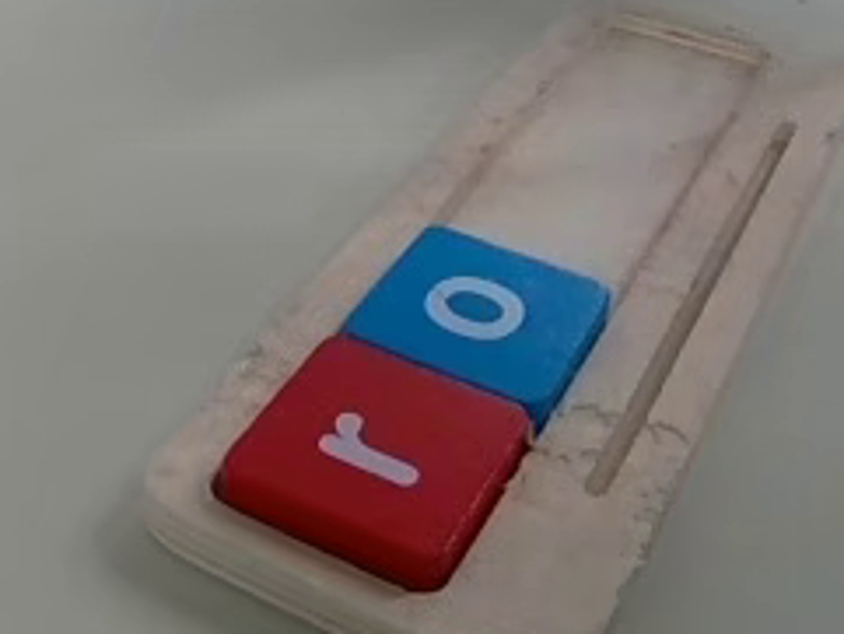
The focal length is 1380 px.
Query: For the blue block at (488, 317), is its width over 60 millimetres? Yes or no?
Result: no
